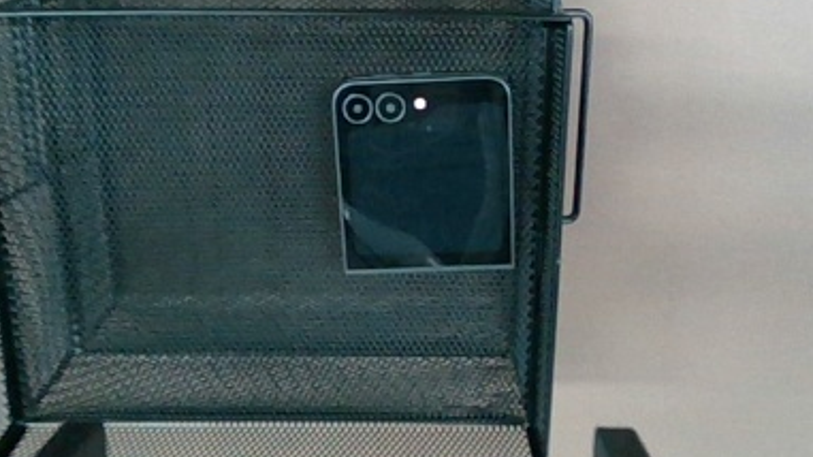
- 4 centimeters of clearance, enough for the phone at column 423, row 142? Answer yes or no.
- No.
